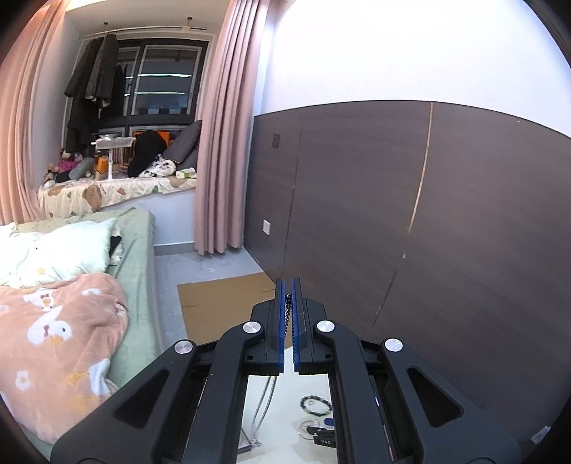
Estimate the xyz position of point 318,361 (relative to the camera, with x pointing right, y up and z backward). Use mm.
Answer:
(11, -46, -66)

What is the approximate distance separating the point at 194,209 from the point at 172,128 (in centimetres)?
125.2

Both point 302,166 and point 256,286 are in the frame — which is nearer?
point 302,166

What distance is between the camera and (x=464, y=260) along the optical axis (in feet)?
1.674

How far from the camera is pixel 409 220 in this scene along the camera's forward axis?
2.265ft

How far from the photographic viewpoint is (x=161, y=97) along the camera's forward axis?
6.465 feet

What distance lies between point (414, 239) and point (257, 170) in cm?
133.1

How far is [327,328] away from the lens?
0.245 ft

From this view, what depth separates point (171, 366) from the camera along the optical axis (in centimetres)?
5.3

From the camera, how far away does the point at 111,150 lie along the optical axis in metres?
1.290

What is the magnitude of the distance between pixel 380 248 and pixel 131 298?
957mm

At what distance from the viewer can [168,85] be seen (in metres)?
1.953

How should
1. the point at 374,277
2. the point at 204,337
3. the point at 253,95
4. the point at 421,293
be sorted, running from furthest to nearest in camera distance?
the point at 253,95 → the point at 204,337 → the point at 374,277 → the point at 421,293

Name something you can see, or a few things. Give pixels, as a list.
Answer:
- thin dark metal chain (287, 317)

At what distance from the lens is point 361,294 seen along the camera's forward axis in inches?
35.53

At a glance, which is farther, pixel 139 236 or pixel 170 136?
pixel 170 136

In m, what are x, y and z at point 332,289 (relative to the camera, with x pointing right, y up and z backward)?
(0.236, -0.306, -1.064)

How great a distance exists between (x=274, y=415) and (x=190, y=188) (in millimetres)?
1693
